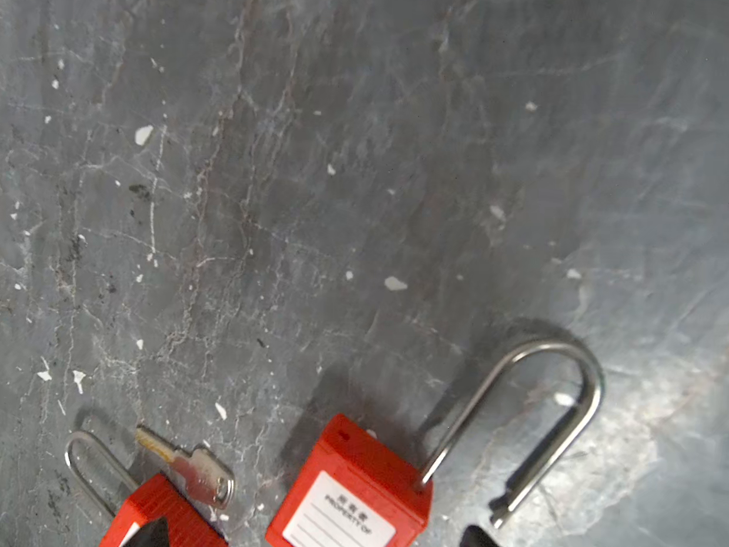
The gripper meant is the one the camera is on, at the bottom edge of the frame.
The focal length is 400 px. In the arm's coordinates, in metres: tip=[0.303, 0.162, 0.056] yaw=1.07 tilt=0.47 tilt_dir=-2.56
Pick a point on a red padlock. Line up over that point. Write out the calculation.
Red padlock: at (347, 531)
Where the gripper would land: (349, 466)
Error right in the image: about 0.000 m
Error up in the image: about -0.021 m
Image right, in the arm's axes = (cos(yaw), sin(yaw)) = (cos(1.07), sin(1.07)) = (0.480, 0.877)
Image up, in the arm's axes = (-sin(yaw), cos(yaw)) = (-0.877, 0.480)
Move = error right * image right + error up * image up = 0.000 * (0.480, 0.877) + (-0.021) * (-0.877, 0.480) = (0.018, -0.010) m
Target = tip + move = (0.303, 0.162) + (0.018, -0.010) = (0.321, 0.152) m
Length of the move = sqrt(0.018^2 + (-0.010)^2) = 0.021 m
Lined up before moving (within 0.02 m)? 0.021 >= 0.02, so no
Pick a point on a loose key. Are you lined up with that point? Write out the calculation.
Loose key: at (194, 467)
Where the gripper would land: (349, 466)
Error right in the image: about -0.073 m
Error up in the image: about -0.029 m
Image right, in the arm's axes = (cos(yaw), sin(yaw)) = (cos(1.07), sin(1.07)) = (0.480, 0.877)
Image up, in the arm's axes = (-sin(yaw), cos(yaw)) = (-0.877, 0.480)
Move = error right * image right + error up * image up = -0.073 * (0.480, 0.877) + (-0.029) * (-0.877, 0.480) = (-0.010, -0.078) m
Target = tip + move = (0.303, 0.162) + (-0.010, -0.078) = (0.293, 0.084) m
Length of the move = sqrt((-0.010)^2 + (-0.078)^2) = 0.079 m
Lined up (within 0.02 m)? 0.079 >= 0.02, so no
